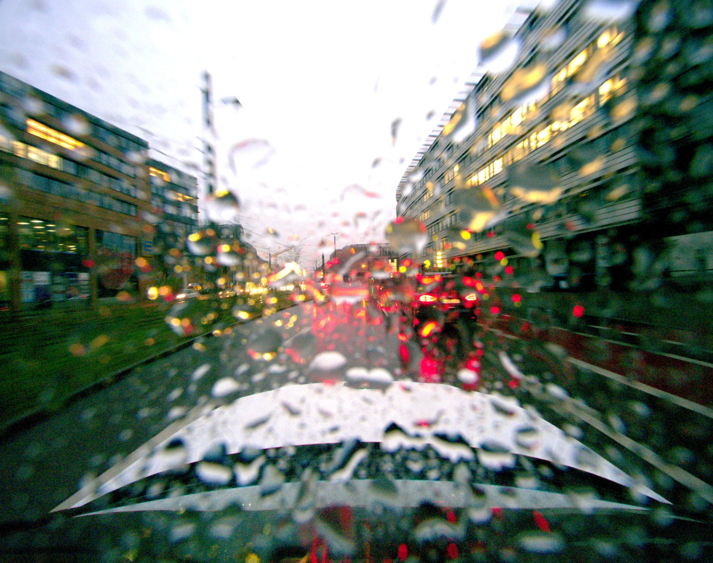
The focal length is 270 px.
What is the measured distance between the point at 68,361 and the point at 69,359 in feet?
0.38

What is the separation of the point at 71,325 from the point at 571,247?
115 feet

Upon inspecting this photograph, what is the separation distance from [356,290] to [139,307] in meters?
46.4

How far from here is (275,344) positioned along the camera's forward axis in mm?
6608

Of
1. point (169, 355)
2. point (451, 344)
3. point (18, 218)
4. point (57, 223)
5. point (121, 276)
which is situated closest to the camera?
point (169, 355)

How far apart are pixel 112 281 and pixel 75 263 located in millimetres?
5580

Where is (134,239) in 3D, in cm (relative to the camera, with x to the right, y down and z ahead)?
(-3734, -661, 4392)

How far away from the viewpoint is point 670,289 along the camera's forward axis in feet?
54.9

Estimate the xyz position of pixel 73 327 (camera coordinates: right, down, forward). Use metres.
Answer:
(-13.83, 2.26, 12.80)

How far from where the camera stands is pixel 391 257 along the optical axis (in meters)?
79.1

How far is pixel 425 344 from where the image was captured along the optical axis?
7.35 meters

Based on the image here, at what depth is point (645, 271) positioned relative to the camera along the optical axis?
72.3 feet

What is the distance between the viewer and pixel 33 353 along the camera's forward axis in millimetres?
6868

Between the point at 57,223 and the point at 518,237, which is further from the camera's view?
the point at 57,223

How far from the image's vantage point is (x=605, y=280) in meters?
18.5

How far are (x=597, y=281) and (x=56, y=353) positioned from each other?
28.5 metres

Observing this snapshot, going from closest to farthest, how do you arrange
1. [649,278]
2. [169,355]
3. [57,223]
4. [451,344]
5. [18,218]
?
[169,355], [451,344], [649,278], [18,218], [57,223]

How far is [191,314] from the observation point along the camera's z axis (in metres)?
16.4

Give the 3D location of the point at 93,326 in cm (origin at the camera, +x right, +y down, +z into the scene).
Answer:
(-1292, 219, 1286)

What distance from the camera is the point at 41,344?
8557 millimetres

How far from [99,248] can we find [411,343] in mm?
50082

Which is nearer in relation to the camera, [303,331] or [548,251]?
[303,331]
